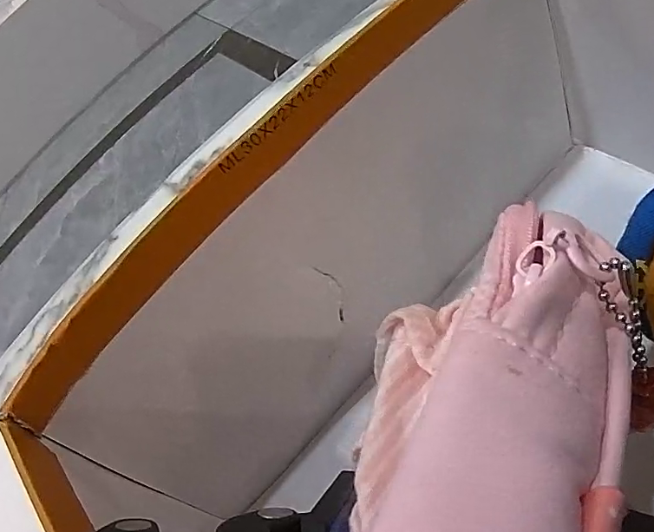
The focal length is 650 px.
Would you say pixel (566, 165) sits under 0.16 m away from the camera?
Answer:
No.
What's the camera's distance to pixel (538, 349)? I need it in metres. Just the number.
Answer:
0.109
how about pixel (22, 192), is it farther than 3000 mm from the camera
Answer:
No.
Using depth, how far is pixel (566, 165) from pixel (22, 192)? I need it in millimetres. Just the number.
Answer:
1288
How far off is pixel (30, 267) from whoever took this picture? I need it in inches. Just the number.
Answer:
43.8
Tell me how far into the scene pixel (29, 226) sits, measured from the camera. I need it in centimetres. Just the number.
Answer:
118.9
